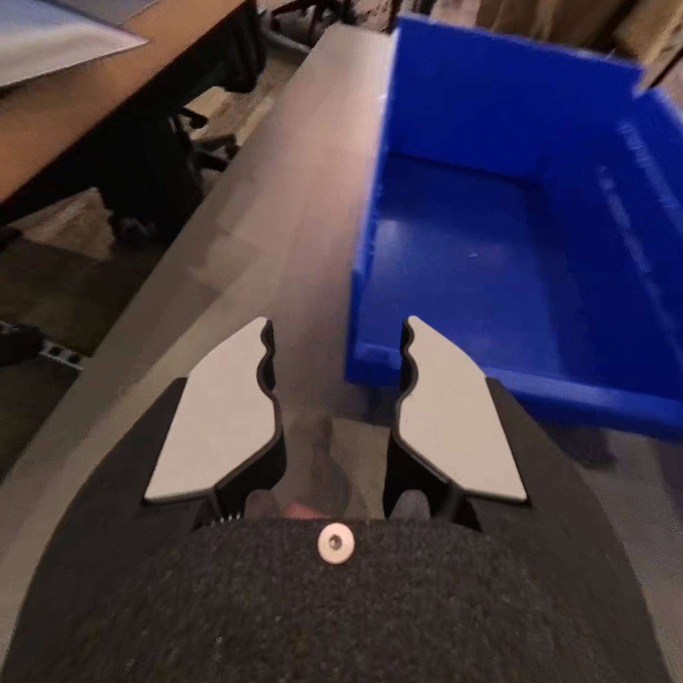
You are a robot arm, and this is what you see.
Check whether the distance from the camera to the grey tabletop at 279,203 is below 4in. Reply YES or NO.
NO
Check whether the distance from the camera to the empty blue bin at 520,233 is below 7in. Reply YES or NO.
NO
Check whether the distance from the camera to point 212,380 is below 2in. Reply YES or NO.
NO
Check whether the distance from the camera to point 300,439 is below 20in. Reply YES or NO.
YES
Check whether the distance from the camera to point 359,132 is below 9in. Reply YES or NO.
NO
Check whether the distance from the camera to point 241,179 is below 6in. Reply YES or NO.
NO
